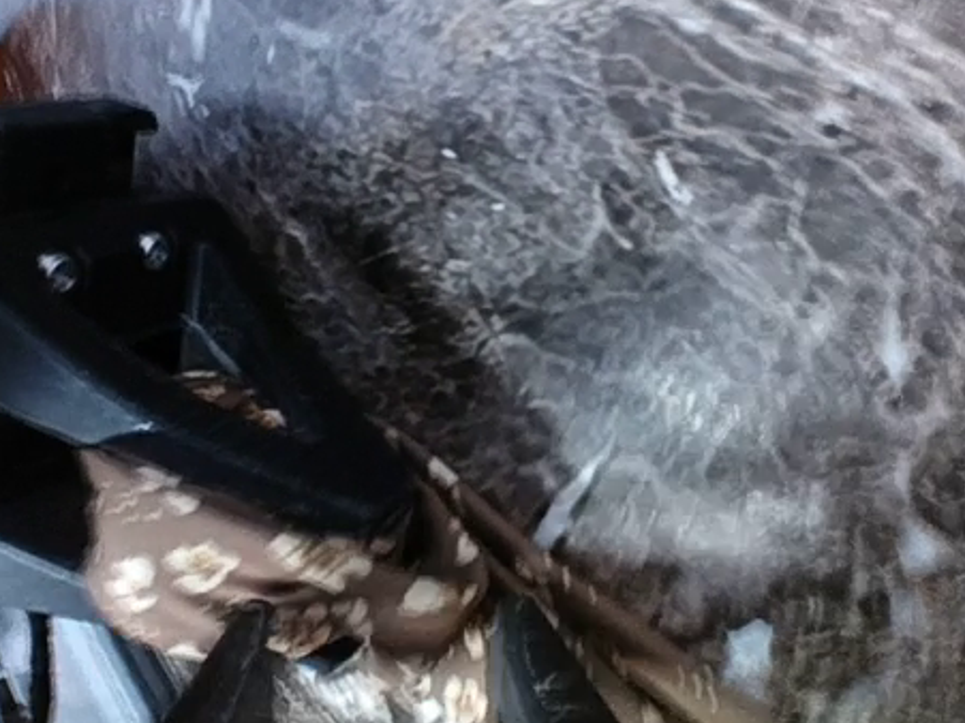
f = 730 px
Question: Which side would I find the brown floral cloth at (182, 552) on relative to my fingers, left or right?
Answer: left

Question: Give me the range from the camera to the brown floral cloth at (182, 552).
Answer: 0.092m

